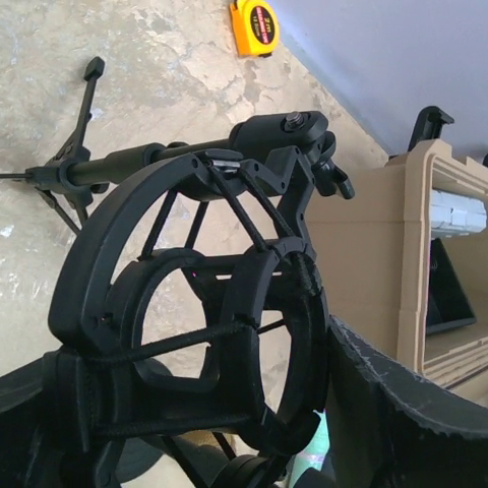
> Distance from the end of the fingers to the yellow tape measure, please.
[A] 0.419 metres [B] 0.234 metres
A
